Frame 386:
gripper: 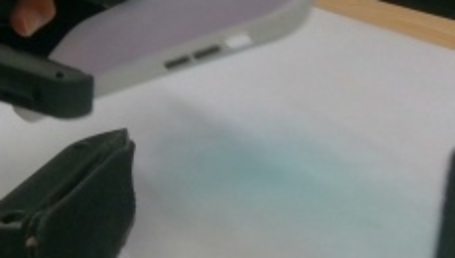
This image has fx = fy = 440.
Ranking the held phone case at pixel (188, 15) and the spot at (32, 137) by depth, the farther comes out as the spot at (32, 137).
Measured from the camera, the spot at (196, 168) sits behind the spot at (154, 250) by 6 cm.
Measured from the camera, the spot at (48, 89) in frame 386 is 17 cm away.
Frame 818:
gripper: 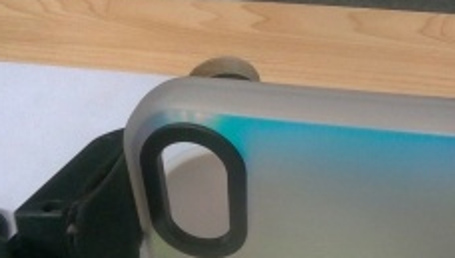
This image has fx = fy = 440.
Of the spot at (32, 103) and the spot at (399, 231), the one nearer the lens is the spot at (399, 231).
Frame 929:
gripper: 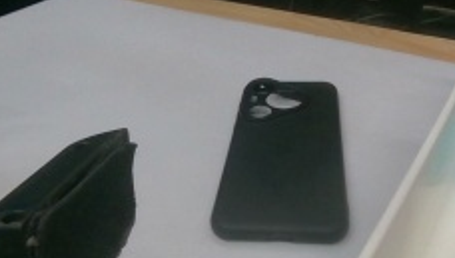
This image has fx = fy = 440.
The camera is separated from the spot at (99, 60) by 46 cm.
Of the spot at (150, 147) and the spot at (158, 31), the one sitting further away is the spot at (158, 31).
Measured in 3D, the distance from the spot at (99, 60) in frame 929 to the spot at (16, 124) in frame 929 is 12 cm.
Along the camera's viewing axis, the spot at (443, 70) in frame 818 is 27 cm out.
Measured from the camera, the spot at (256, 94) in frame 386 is 42 cm away.
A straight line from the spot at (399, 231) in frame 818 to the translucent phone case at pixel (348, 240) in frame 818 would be 1 cm long.
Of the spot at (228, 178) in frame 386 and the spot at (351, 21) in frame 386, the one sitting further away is the spot at (351, 21) in frame 386.
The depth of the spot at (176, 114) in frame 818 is 7 cm.
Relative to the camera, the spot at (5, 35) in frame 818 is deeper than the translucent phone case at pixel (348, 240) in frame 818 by 27 cm.
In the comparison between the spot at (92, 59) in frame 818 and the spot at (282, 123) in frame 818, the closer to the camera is the spot at (282, 123) in frame 818.
